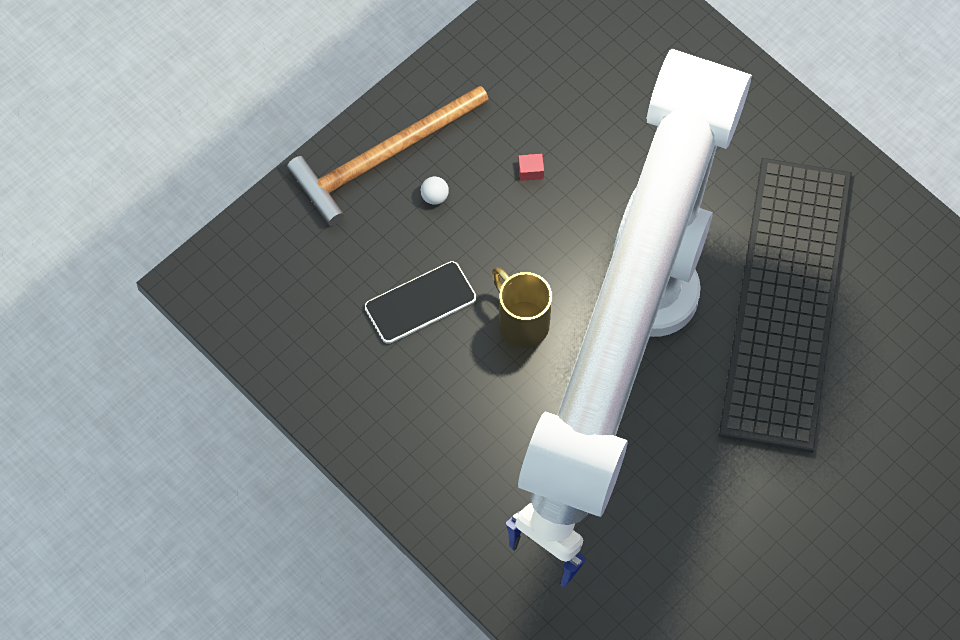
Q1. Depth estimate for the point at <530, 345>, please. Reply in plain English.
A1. Its depth is about 3.37 m.

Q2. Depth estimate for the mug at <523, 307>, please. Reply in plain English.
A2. Its depth is about 3.39 m.

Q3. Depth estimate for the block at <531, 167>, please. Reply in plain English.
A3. Its depth is about 3.46 m.

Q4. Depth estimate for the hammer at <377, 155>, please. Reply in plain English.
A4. Its depth is about 3.47 m.

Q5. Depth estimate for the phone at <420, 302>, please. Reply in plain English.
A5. Its depth is about 3.39 m.

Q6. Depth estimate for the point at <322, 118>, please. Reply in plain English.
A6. Its depth is about 4.22 m.

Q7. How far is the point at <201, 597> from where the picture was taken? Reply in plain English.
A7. Roughly 3.86 m.

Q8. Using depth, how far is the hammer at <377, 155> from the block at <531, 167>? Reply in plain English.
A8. 0.22 m

